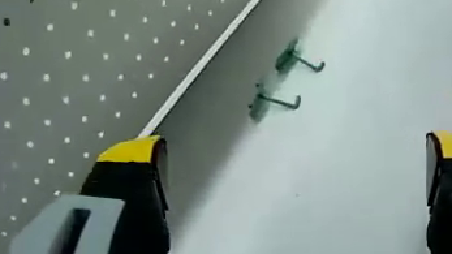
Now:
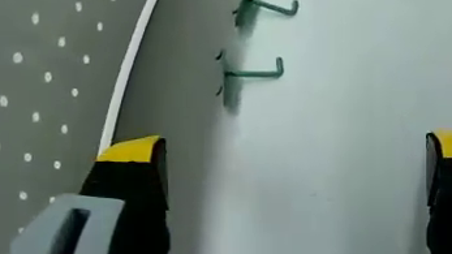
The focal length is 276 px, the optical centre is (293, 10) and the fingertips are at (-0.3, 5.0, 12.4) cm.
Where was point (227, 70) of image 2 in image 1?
[260, 94]
